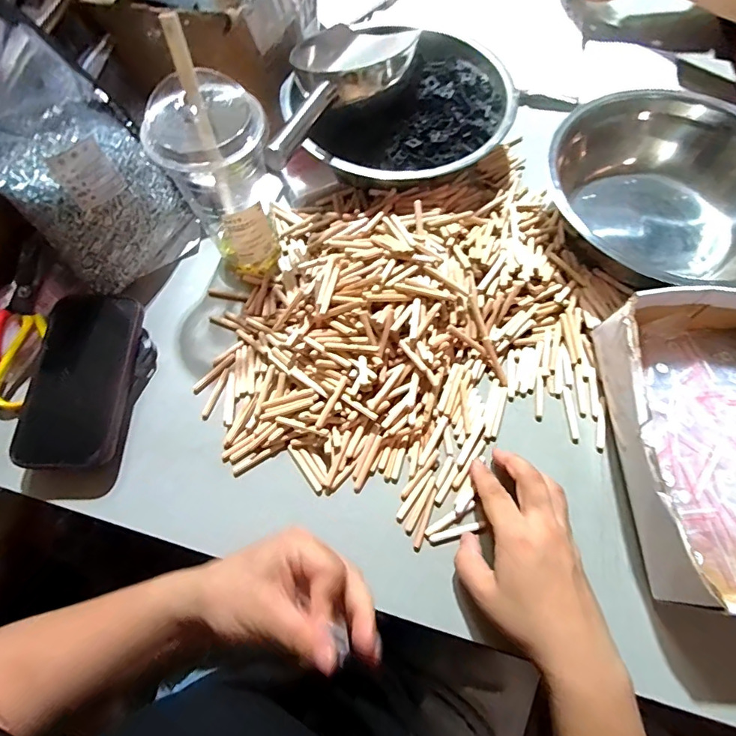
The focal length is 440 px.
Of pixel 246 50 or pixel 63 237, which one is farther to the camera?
pixel 246 50

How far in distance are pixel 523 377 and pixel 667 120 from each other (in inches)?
11.67

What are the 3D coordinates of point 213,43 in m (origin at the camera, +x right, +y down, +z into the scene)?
(-0.148, -0.311, 0.420)

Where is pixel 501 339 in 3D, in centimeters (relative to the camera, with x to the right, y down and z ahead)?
(12.7, -2.7, 41.7)

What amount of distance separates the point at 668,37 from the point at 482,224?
0.481m

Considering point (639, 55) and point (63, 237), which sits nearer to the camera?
point (63, 237)

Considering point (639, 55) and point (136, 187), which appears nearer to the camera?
point (136, 187)

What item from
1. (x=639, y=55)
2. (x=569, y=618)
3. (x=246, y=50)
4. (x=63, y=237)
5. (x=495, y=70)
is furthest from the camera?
(x=639, y=55)

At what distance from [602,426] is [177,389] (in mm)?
395

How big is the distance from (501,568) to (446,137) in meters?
0.398

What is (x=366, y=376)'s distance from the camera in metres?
0.373

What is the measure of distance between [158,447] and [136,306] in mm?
134

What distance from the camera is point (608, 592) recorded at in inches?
13.71

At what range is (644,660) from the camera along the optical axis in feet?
1.074

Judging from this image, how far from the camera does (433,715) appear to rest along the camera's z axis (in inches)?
18.72

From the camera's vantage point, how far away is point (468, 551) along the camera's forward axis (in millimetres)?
337

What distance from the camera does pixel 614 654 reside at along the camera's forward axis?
27.9 cm

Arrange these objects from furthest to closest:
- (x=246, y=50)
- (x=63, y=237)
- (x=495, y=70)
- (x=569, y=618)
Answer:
(x=495, y=70), (x=246, y=50), (x=63, y=237), (x=569, y=618)

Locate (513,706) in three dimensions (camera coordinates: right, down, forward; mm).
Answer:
(165, 384, 497)

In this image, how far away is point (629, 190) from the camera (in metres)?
0.506

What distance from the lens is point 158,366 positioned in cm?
42.6

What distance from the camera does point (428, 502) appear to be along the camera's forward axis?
0.371m

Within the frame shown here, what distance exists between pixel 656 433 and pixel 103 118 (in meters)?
0.549
